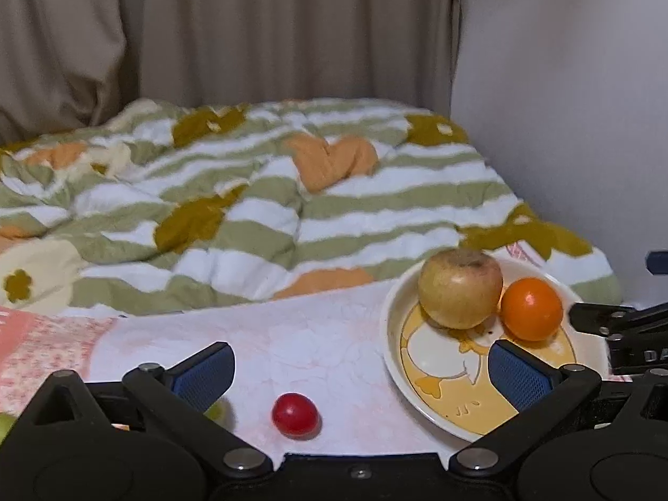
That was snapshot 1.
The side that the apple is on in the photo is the right.
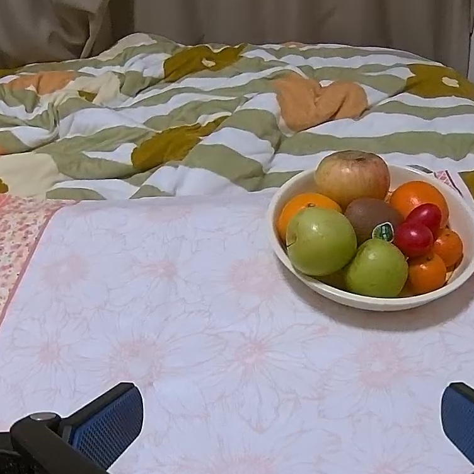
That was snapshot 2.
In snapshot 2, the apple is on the right.
